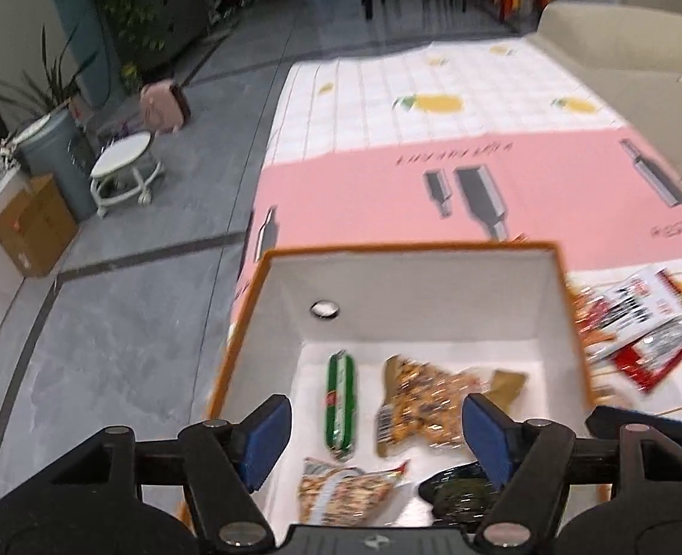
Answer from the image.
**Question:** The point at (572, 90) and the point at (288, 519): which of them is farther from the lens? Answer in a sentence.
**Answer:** Between the point at (572, 90) and the point at (288, 519), the one lying at greater depth is the point at (572, 90).

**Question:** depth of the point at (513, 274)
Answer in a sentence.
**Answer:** The point at (513, 274) lies at roughly 28.9 cm from the camera.

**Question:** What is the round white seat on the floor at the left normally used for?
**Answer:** It is a stool, normally used for sitting on.

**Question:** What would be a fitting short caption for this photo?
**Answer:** Gripper over a box of packaged snacks

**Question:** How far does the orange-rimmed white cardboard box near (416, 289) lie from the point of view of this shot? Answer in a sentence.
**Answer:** The distance between the camera and the orange-rimmed white cardboard box near (416, 289) comes out to 31.7 cm.

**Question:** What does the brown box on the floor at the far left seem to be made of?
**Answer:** It seems to be made of cardboard.

